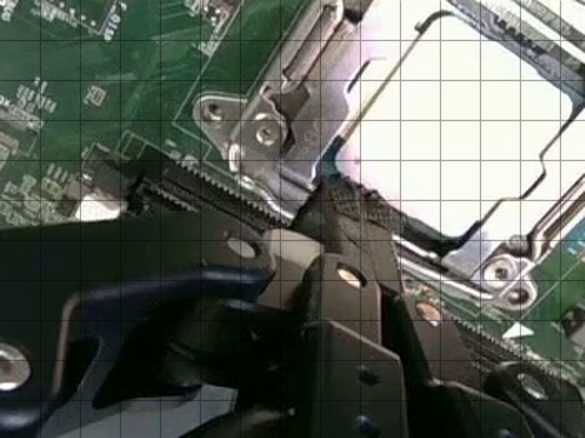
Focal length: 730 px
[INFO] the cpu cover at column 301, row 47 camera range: 0.16 m
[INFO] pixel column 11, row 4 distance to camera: 0.16 m
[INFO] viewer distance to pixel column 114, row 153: 0.18 m
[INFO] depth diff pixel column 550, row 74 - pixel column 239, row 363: 0.05 m
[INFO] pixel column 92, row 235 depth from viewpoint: 0.10 m
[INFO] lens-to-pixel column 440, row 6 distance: 0.15 m
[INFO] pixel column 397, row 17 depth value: 0.15 m
